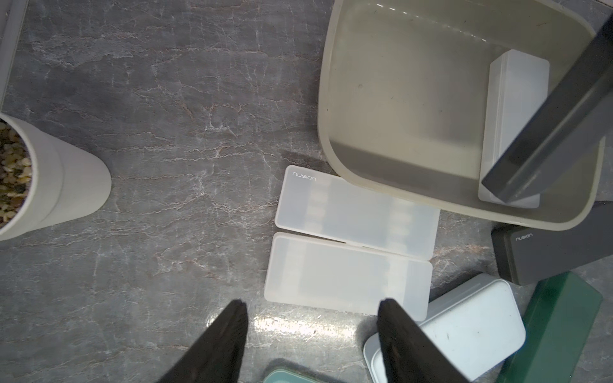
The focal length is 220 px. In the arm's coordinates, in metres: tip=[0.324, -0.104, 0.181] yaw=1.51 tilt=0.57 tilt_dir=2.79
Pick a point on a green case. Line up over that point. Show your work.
Green case: pixel (539, 353)
Going straight down, the gripper lands at: (285, 248)
Offset right in the image ≈ 0.327 m
Offset up in the image ≈ -0.135 m
Image right, in the arm's axes = (cos(yaw), sin(yaw)) = (cos(1.51), sin(1.51)) = (0.061, 0.998)
Image up, in the arm's axes = (-sin(yaw), cos(yaw)) = (-0.998, 0.061)
Move = offset right × image right + offset up × image up = 0.327 × (0.061, 0.998) + (-0.135) × (-0.998, 0.061) = (0.155, 0.318) m
Target = tip + move = (0.324, -0.104) + (0.155, 0.318) = (0.479, 0.214) m
Length of the move = √(0.155² + 0.318²) = 0.354 m
Lined up before moving (within 0.02 m)? 0.354 ≥ 0.02, so no
